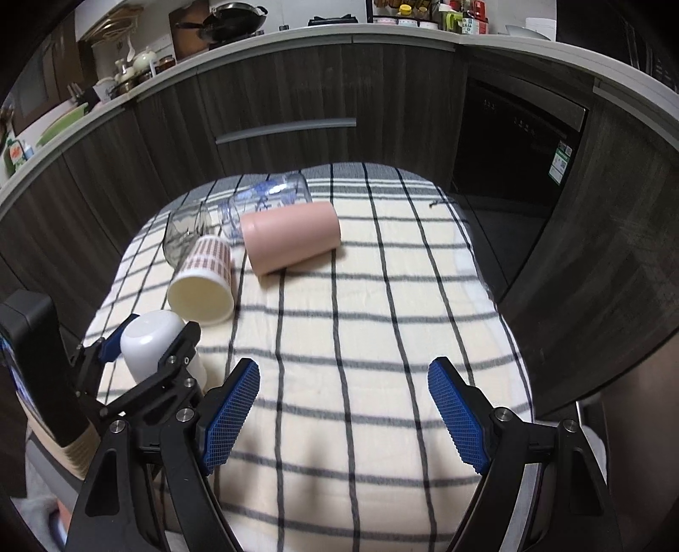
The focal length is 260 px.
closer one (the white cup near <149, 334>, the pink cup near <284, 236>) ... the white cup
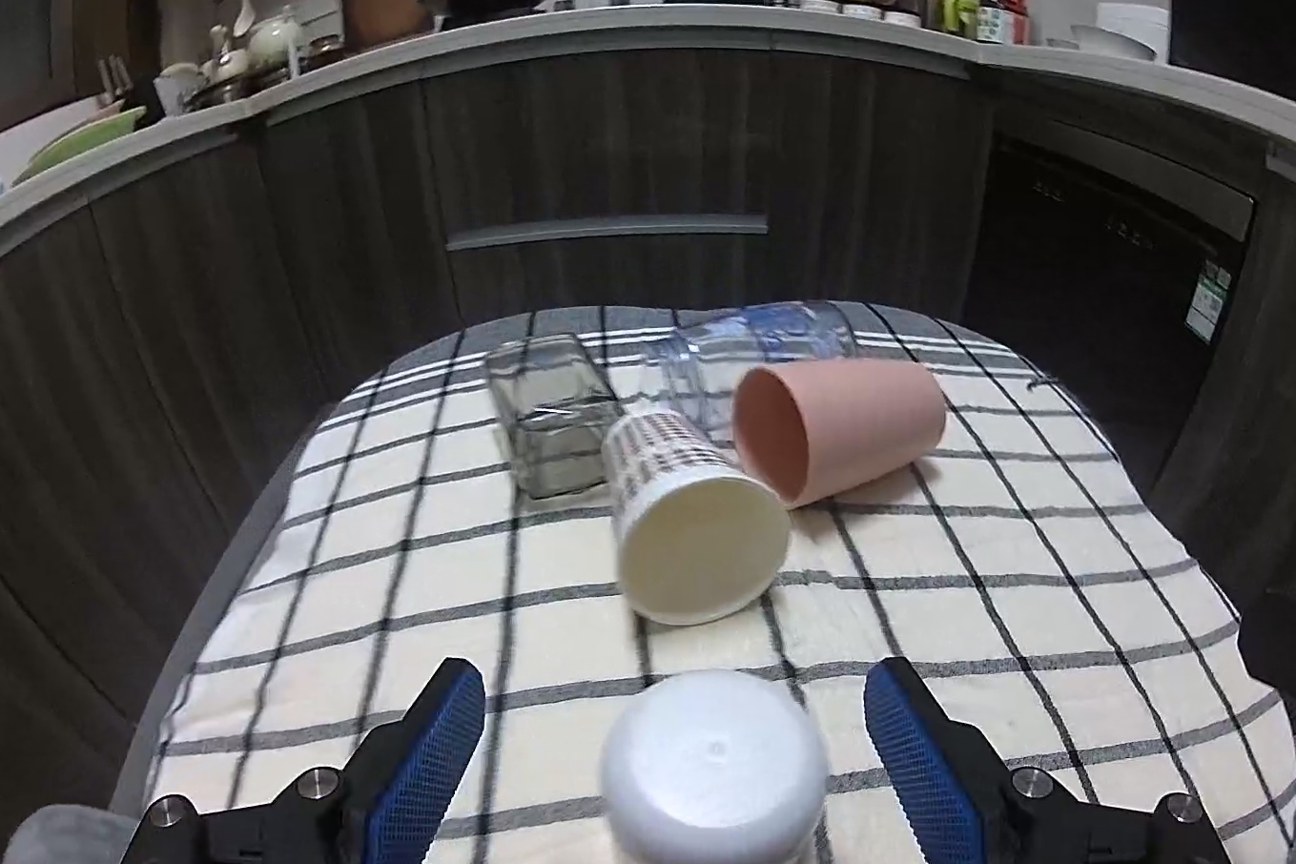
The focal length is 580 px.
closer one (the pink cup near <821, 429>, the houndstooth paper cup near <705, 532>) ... the houndstooth paper cup
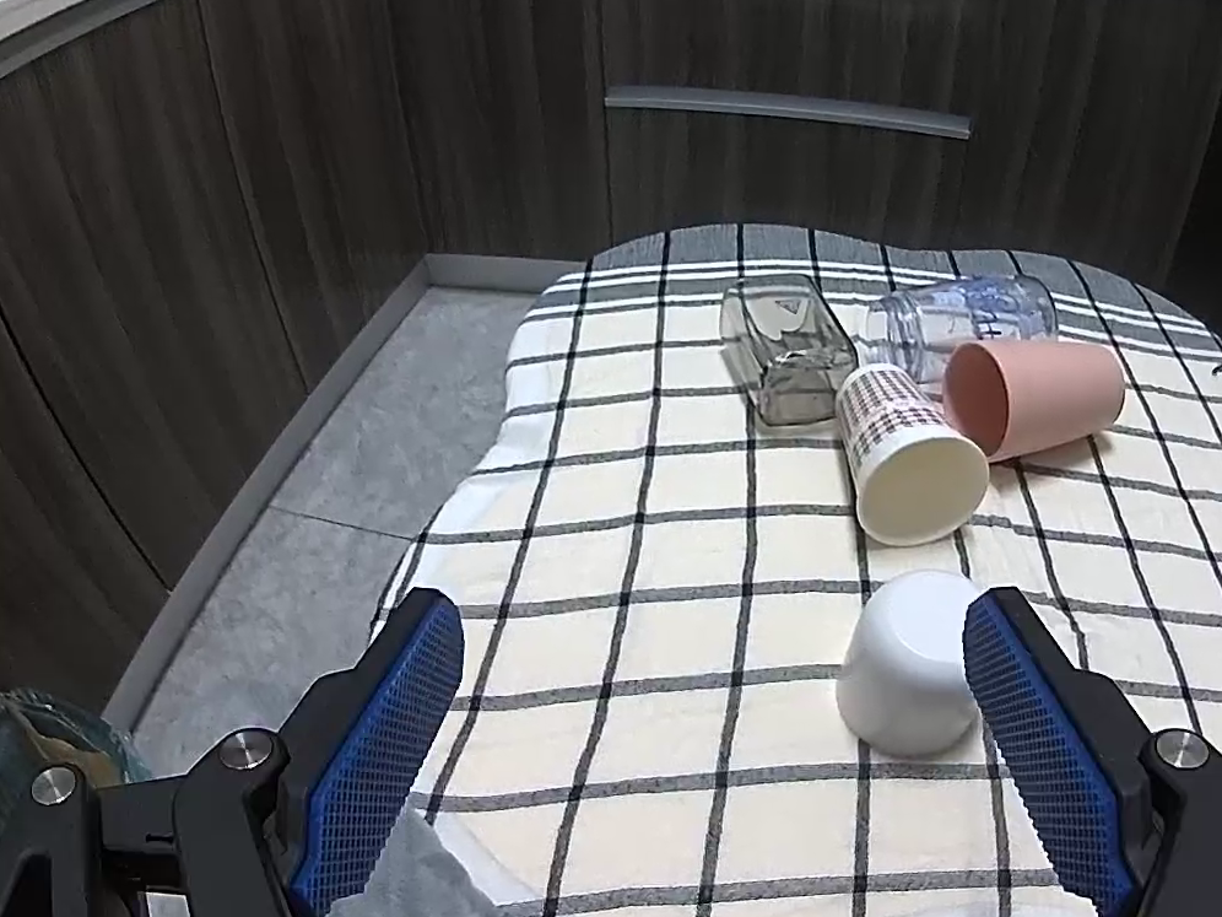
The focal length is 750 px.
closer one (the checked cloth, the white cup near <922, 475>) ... the checked cloth
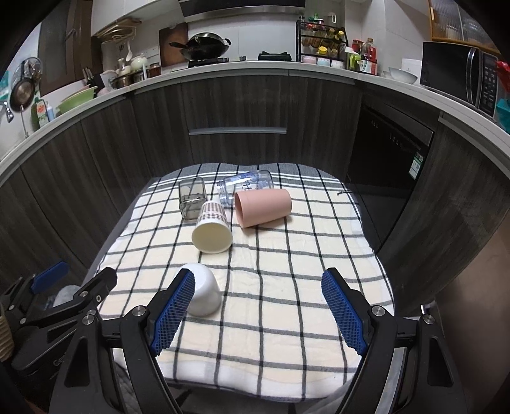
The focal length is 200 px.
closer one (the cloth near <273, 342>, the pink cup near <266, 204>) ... the cloth
